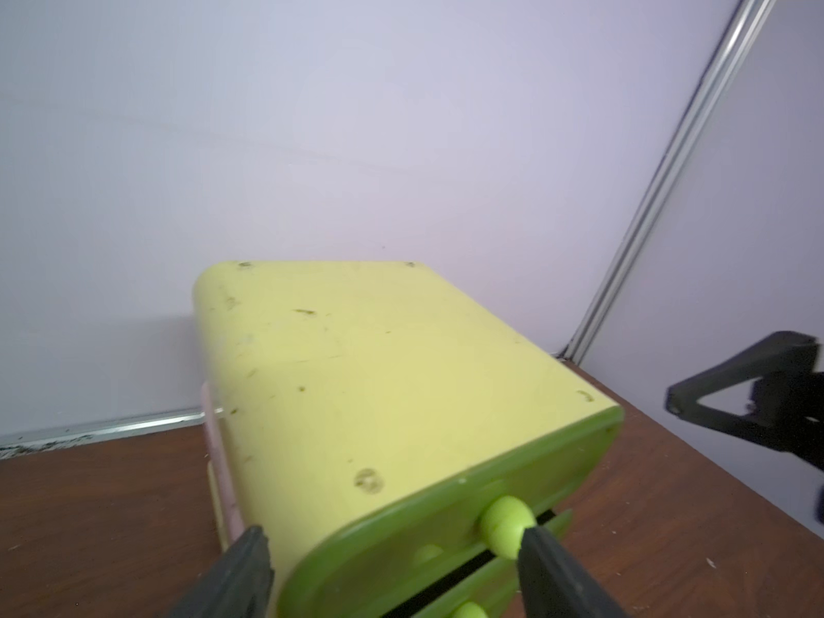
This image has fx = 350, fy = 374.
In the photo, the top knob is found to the right of the gripper.
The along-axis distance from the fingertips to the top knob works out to 0.03 meters.
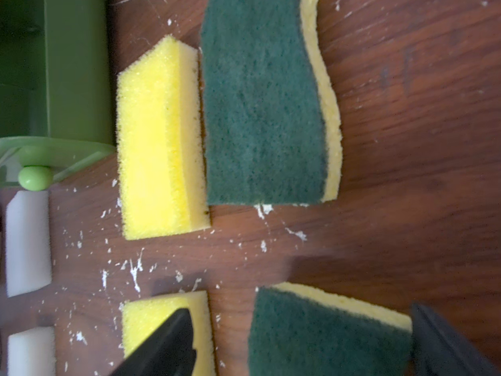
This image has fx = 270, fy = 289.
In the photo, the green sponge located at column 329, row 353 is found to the right of the gripper.
